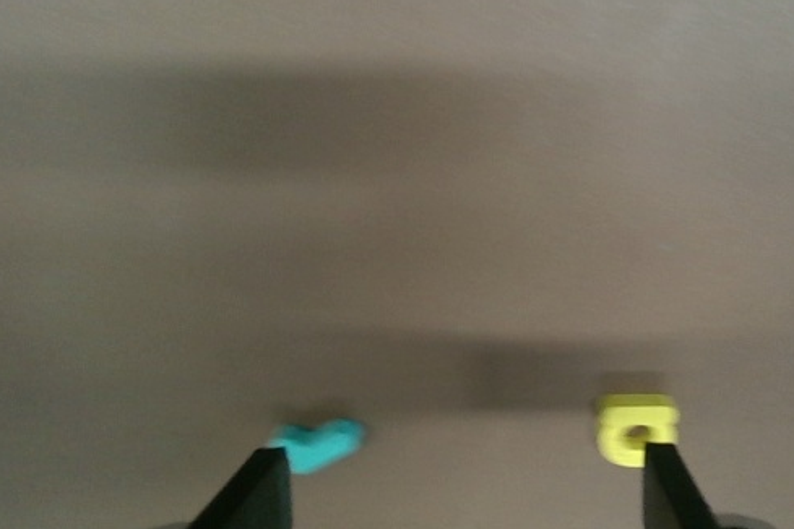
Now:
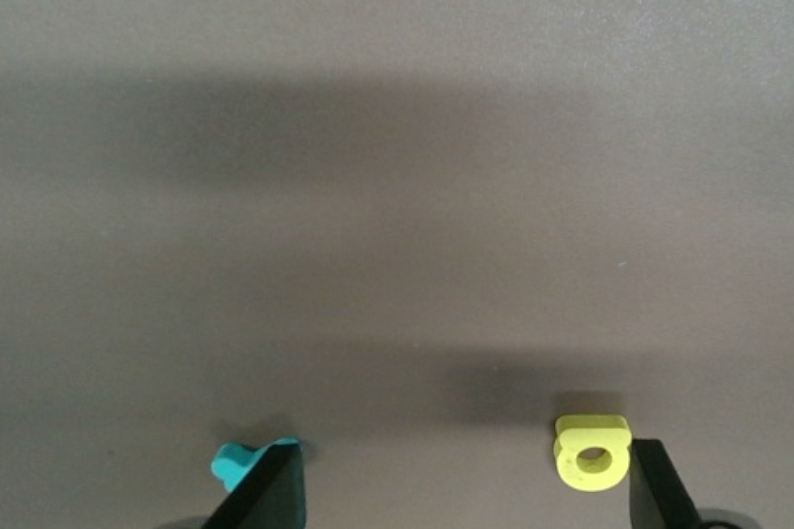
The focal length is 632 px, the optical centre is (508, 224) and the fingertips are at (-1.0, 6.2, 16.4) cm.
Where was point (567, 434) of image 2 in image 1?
[608, 413]
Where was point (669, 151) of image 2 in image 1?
[707, 136]
